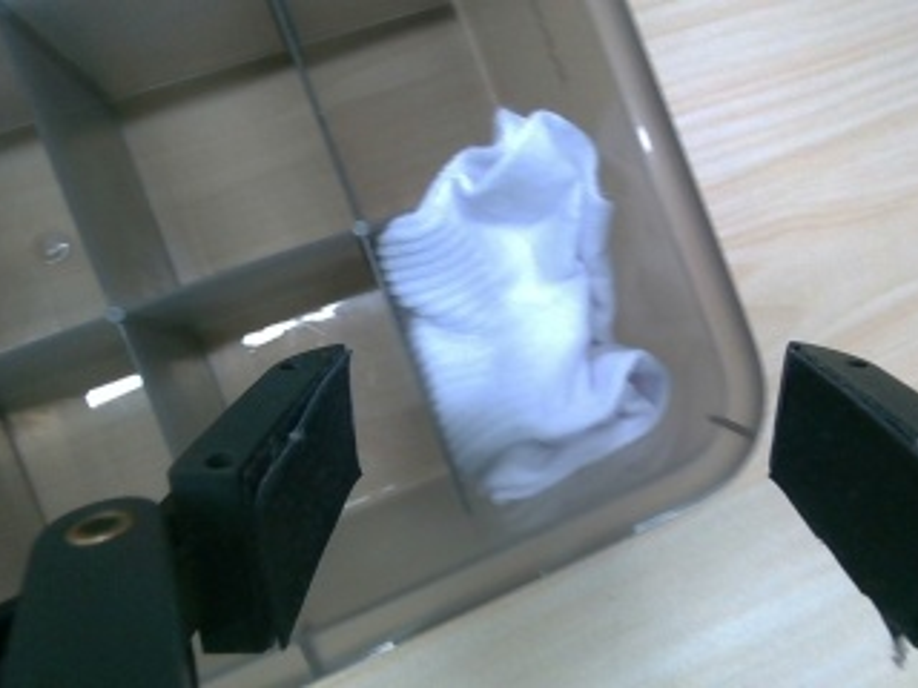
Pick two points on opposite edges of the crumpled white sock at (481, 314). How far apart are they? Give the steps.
Physical size ≈ 5.3 cm
Endpoints: (409, 338), (609, 274)
Size in pixels = sqrt((609 - 409)^2 + (338 - 274)^2) = 210 px
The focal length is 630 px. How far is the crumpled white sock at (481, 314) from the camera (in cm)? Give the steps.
Distance from the camera = focal length * physical size / size in pixels = 630 * 5.3 / 210 = 15.9 cm
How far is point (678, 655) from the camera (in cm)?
20.7
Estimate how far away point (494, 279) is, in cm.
15.2
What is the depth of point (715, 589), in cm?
21.0
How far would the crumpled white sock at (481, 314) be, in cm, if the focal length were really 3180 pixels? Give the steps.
Distance from the camera = focal length * physical size / size in pixels = 3180 * 5.3 / 210 = 80.3 cm
